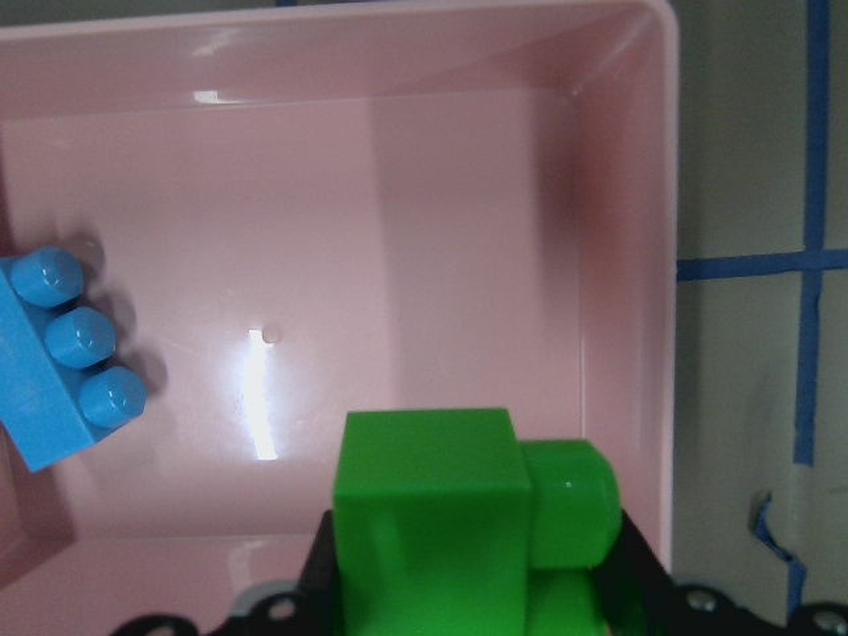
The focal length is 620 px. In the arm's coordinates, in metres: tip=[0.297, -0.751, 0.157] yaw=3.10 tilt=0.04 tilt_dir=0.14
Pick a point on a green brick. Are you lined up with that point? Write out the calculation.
Green brick: at (439, 509)
Where the gripper would land: (472, 539)
Offset right in the image: about -0.007 m
Offset up in the image: about 0.026 m
Image right, in the arm's axes = (cos(yaw), sin(yaw)) = (cos(3.10), sin(3.10)) = (-0.999, 0.042)
Image up, in the arm's axes = (-sin(yaw), cos(yaw)) = (-0.042, -0.999)
Move = offset right * image right + offset up * image up = -0.007 * (-0.999, 0.042) + 0.026 * (-0.042, -0.999) = (0.006, -0.026) m
Goal = tip + move = (0.297, -0.751) + (0.006, -0.026) = (0.303, -0.777) m
Distance to move = sqrt(0.006^2 + (-0.026)^2) = 0.027 m
Lined up (within 0.02 m)? 0.027 >= 0.02, so no
